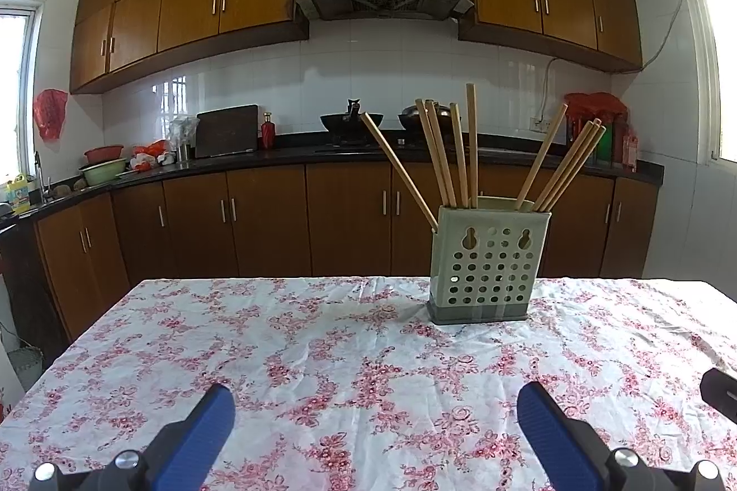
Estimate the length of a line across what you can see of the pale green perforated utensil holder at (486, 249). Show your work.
Actual size ≈ 15.6 cm
Edge pixels: (483, 321), (494, 197)
Size in pixels = sqrt((494 - 483)^2 + (321 - 197)^2) = 124 px
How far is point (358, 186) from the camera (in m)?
1.48
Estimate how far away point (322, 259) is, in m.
1.63
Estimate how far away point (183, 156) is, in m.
1.81
